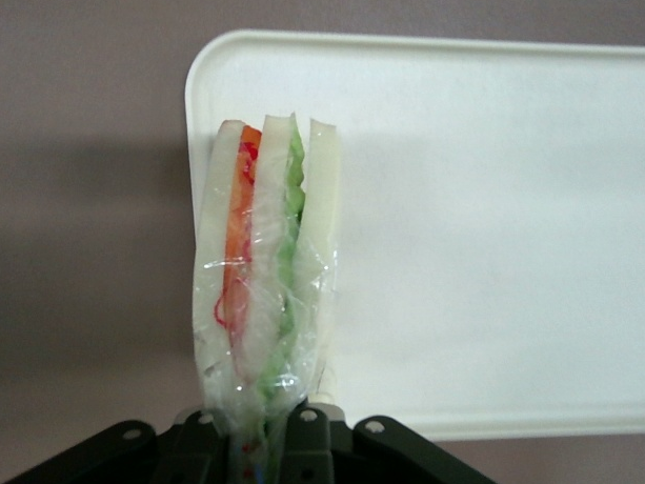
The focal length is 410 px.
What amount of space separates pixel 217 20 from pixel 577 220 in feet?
0.828

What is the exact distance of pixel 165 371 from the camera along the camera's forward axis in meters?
0.284

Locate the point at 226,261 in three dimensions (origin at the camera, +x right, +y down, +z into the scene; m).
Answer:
(-0.029, 0.006, 0.125)

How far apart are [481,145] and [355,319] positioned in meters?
0.137

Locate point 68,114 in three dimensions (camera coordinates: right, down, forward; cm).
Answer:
(-14.2, -7.2, 22.8)

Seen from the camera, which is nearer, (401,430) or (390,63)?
(401,430)

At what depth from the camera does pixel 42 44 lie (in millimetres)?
217

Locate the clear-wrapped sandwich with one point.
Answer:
[263, 278]

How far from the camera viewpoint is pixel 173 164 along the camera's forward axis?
0.790 ft

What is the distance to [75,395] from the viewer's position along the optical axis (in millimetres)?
284

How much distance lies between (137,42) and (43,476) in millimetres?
209

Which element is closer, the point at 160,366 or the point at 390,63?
the point at 390,63

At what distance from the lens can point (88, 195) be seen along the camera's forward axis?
243mm

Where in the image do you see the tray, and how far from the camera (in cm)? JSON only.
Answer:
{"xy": [486, 235], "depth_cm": 26.7}

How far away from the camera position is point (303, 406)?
4.80 inches

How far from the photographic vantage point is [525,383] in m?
0.306

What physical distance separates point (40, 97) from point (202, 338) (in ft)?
0.637

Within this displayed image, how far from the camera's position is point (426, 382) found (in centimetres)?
29.9
